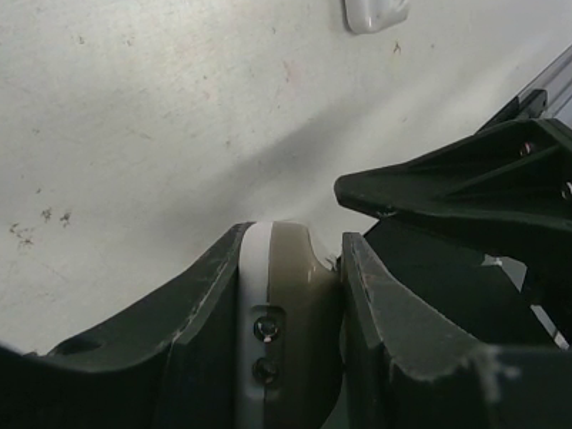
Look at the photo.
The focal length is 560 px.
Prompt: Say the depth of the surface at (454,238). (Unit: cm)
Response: Roughly 18.5 centimeters

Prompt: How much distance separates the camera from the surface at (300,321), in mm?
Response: Roughly 112 millimeters

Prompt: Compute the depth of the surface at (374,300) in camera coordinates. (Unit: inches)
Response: Roughly 3.8 inches

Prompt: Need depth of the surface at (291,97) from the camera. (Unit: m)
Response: Roughly 0.289 meters

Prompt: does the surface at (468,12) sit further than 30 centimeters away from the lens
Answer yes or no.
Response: Yes

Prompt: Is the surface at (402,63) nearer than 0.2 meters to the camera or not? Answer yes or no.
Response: No

